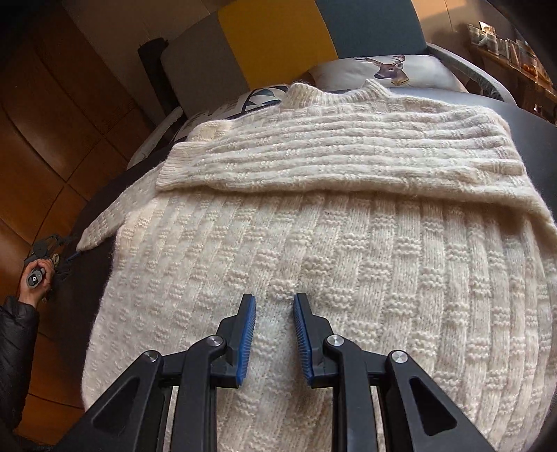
Could you estimate how far the point at column 99, row 184 is from the camera?
Options: 91.2 cm | 45.4 cm
91.2 cm

Looking at this photo, what's the depth of the point at column 439, row 162?
Options: 6.4 cm | 11.6 cm | 3.5 cm
11.6 cm

Which one is more distant from the lens: the point at column 149, row 267 or the point at column 346, row 95?
Options: the point at column 346, row 95 | the point at column 149, row 267
the point at column 346, row 95

Work out how far the point at column 439, row 162 is from the point at column 99, row 184.
Options: 1304.4 cm | 298.6 cm | 142.9 cm | 624.1 cm
142.9 cm

Of the point at column 162, row 349 and the point at column 185, row 274, which is a longer way from the camera?
Options: the point at column 162, row 349 | the point at column 185, row 274
the point at column 185, row 274

If I'm looking through this camera, how far away is the point at column 246, row 157?
Options: 20.4 cm | 11.3 cm | 36.7 cm
20.4 cm

How far off is the point at column 346, row 95 from the point at column 246, row 157?
Options: 8.6 cm | 15.6 cm | 4.7 cm
15.6 cm

